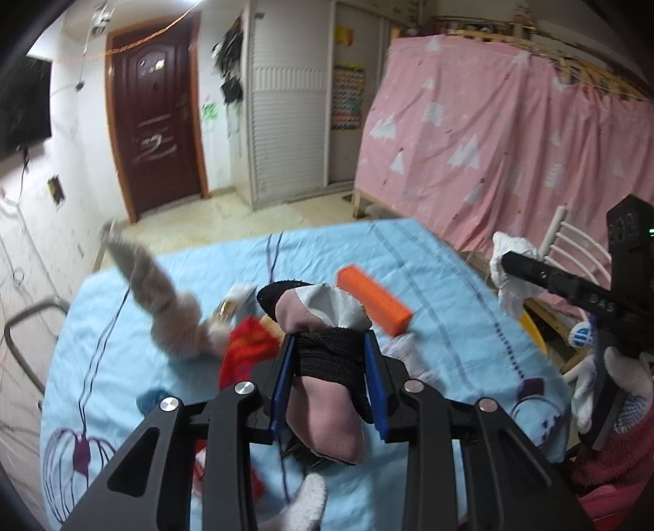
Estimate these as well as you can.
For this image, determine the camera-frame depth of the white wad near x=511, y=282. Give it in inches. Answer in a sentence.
In camera coordinates, the white wad near x=511, y=282 has a depth of 6.5 inches.

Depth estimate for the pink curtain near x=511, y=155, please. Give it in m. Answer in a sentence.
In this image, the depth of the pink curtain near x=511, y=155 is roughly 0.929 meters.

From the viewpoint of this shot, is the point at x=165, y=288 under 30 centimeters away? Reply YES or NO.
YES

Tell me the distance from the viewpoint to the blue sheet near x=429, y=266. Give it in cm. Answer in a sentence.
Looking through the camera, the blue sheet near x=429, y=266 is about 31.9 centimeters away.

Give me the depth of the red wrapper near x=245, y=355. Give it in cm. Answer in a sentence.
Measured from the camera, the red wrapper near x=245, y=355 is 15.3 centimeters away.

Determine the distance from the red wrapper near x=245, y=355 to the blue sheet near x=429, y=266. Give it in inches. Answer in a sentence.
The actual distance between the red wrapper near x=245, y=355 and the blue sheet near x=429, y=266 is close to 10.3 inches.

